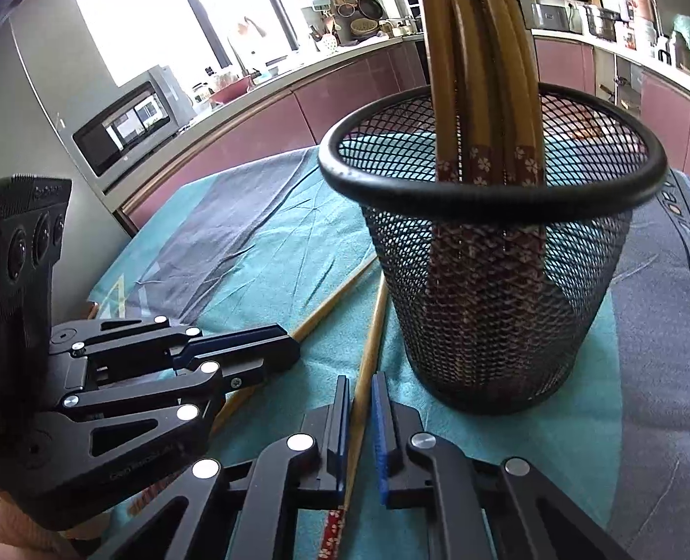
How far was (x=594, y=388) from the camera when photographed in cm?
8.6

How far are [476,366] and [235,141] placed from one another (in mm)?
882

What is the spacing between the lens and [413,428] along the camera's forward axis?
0.272 feet

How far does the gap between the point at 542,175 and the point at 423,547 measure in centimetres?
12.9

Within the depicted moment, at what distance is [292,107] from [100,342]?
1.051 meters

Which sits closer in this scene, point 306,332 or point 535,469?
point 535,469

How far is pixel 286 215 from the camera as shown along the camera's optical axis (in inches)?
9.91

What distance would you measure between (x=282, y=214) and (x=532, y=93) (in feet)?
0.712

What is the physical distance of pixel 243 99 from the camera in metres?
0.761

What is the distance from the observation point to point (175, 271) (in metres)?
0.265

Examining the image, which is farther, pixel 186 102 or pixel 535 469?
pixel 186 102

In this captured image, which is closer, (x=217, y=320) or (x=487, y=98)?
(x=487, y=98)

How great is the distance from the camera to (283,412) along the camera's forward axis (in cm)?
13.0

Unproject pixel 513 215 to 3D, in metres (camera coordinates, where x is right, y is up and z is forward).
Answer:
(0.023, 0.009, 0.037)

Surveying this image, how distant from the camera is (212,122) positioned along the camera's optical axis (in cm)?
69.2

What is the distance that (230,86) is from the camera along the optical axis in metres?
0.880

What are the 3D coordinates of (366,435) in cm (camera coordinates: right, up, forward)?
(0.8, -6.1, 10.9)

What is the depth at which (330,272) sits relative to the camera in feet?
0.605

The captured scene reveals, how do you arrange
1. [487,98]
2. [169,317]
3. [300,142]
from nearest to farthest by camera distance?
1. [487,98]
2. [169,317]
3. [300,142]

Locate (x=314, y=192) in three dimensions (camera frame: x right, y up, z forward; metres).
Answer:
(-0.027, 0.078, 0.262)

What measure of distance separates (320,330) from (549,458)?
123 mm

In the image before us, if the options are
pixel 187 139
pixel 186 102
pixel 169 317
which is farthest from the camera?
pixel 186 102

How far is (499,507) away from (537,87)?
0.404 feet
